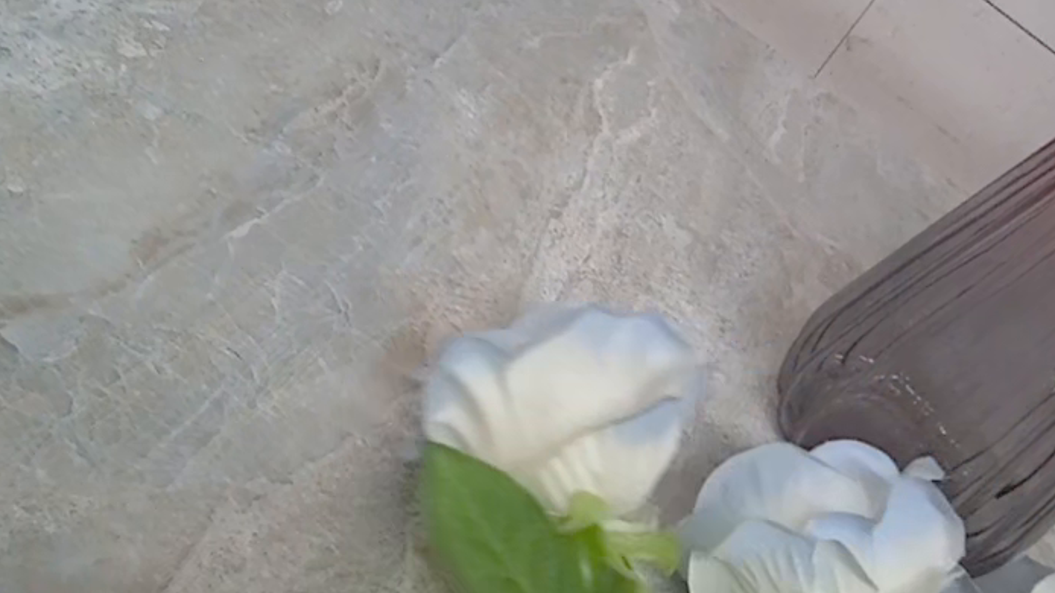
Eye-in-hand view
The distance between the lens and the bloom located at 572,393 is 0.24 m.
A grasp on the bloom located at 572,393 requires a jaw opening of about 0.06 m.
